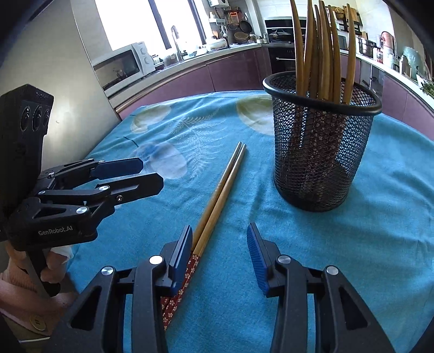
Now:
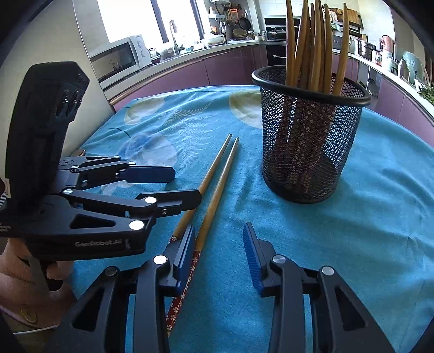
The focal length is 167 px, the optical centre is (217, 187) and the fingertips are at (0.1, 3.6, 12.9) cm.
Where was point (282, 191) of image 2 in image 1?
[295, 200]
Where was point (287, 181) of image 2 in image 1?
[300, 191]
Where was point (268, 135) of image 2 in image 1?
[280, 143]
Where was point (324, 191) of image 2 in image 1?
[336, 199]
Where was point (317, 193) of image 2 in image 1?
[329, 201]
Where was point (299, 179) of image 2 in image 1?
[312, 189]
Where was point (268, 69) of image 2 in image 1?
[278, 76]
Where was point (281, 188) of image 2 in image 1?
[295, 197]
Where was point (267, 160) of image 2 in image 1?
[279, 170]
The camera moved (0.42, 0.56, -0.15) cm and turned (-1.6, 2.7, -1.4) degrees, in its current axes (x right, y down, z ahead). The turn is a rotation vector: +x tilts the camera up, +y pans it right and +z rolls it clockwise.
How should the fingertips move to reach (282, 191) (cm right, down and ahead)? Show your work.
In image 1: (295, 200)
Lens distortion: small
With the camera's turn undone = (295, 200) rotated by (1.6, -2.7, 1.4) degrees = (285, 197)
Shift in y = 197 - 191 = 6 px, too small to triangulate
Depth ≈ 13.7 cm
Right of the camera ≈ 5.6 cm
Down from the camera ≈ 0.3 cm
Offset = (right, down, depth) - fingertips = (5.6, 0.3, 13.7) - (0.1, 3.6, 12.9) = (5.5, -3.3, 0.8) cm
Would closing now pinch that exact spot? no
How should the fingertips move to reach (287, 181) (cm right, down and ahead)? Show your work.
In image 1: (300, 191)
Lens distortion: small
With the camera's turn undone = (300, 191) rotated by (1.6, -2.7, 1.4) degrees = (290, 188)
Shift in y = 188 - 181 = 7 px, too small to triangulate
Depth ≈ 12.8 cm
Right of the camera ≈ 5.7 cm
Down from the camera ≈ -0.5 cm
Offset = (right, down, depth) - fingertips = (5.7, -0.5, 12.8) - (0.1, 3.6, 12.9) = (5.6, -4.1, -0.1) cm
Would closing now pinch that exact spot? no
